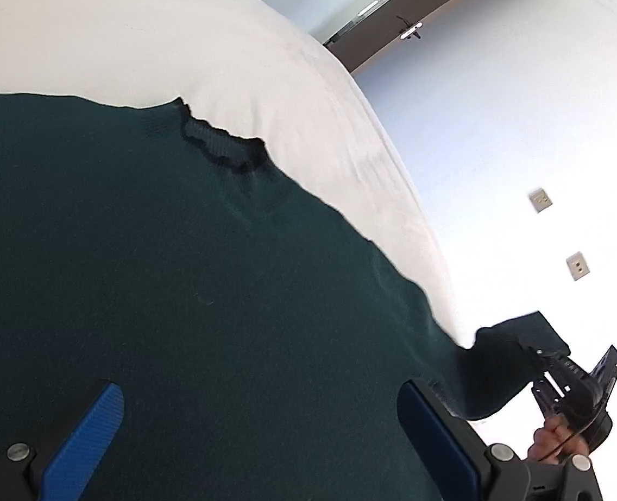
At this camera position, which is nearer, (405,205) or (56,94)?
(56,94)

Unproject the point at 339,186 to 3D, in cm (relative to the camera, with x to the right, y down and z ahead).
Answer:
(4.4, -8.8, 45.7)

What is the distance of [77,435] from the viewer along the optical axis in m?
0.062

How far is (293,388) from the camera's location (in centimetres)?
20.2

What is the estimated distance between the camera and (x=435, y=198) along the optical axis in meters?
1.608

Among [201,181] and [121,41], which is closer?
[201,181]

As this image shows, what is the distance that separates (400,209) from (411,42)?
1887 millimetres

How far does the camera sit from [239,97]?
38.6 centimetres

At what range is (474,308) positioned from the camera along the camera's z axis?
1353mm

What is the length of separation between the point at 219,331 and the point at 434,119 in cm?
186.4

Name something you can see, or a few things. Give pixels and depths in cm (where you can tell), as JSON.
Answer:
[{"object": "sweater", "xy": [150, 288], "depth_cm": 16.1}, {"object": "door", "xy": [395, 0]}]

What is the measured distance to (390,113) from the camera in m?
1.886

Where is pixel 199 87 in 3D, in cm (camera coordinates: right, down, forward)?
(-11.6, -18.8, 33.2)

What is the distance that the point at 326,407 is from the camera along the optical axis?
21.5 centimetres

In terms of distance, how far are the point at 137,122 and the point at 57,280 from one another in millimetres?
143

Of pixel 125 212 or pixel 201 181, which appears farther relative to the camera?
pixel 201 181

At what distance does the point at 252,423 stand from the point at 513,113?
183.5 cm

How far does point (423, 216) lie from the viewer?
0.719m
